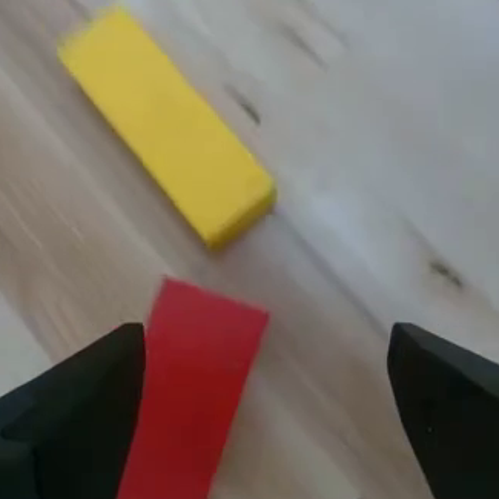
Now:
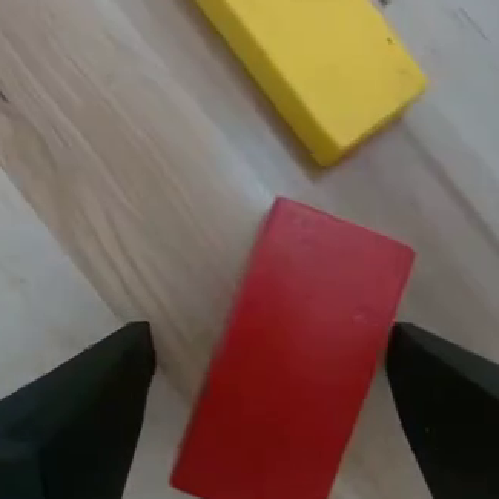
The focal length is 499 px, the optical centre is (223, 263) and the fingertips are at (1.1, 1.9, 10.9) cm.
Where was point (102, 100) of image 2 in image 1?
[48, 209]
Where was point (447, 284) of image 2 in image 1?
[322, 334]
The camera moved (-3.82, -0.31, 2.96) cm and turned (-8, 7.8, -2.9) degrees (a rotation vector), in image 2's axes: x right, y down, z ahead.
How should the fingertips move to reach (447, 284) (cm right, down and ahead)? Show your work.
Same point in image 1: (322, 334)
Lens distortion: small
Without the rotation = (322, 334) rotated by (8, -7.8, 2.9) degrees = (250, 266)
Shift in x = 250 - 447 = -197 px
Pixels from centre = 250 - 223 = 27 px
Depth = (focal length × move right - pixels from centre × move ahead) / shift = (499 × (-3.82) - 27 × 2.96) / (-197) = (-1906.18 - 79.92) / (-197) = -1986.1 / (-197) = 10.1 cm
Right of the camera = (x - centre x) × depth / focal length = (447 - 223) × 10.1 / 499 = 4.5 cm
Down from the camera = (y - centre y) × depth / focal length = (284 - 263) × 10.1 / 499 = 0.4 cm
Offset = (right, down, depth) - fingertips = (4.5, 0.4, 10.1) - (1.1, 1.9, 10.9) = (3.4, -1.5, -0.8) cm
If I closed now, would that point be between the fingertips? maybe
